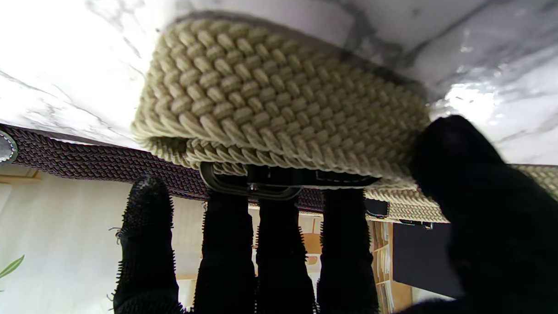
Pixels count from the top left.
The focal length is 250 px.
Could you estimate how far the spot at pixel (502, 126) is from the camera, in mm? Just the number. 113
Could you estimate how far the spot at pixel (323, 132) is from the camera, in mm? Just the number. 66
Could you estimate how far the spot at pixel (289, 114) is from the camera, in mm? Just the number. 63
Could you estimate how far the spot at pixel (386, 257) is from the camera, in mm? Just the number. 899
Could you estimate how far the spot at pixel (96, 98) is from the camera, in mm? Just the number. 124
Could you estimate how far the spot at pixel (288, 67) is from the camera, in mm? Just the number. 63
